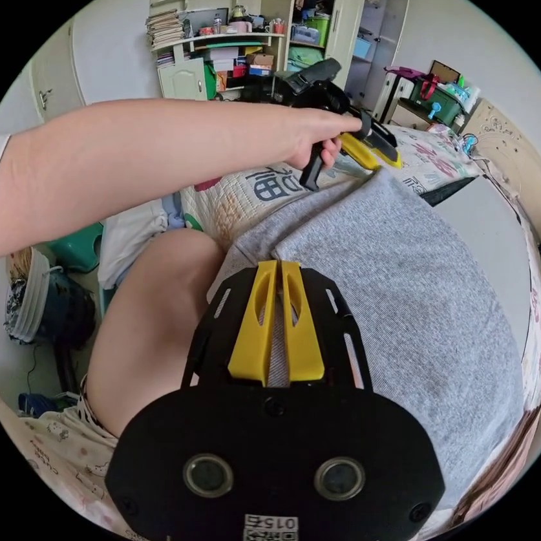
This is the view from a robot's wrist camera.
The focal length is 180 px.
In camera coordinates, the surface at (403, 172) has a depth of 30cm.
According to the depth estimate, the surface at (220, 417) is 4cm from the camera.
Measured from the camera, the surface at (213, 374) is 6cm away.
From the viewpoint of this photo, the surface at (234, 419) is 4cm away.
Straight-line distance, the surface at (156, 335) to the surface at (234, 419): 14cm.
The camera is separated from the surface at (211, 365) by 6cm.
